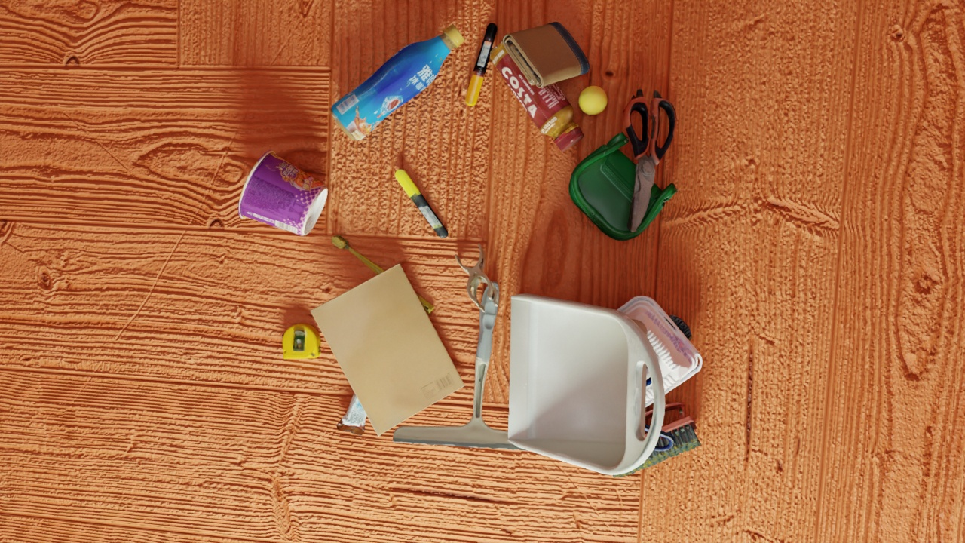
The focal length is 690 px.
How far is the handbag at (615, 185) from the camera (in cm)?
97.4
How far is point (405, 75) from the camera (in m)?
0.98
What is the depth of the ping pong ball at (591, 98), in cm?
98.4
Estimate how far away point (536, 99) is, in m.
0.96
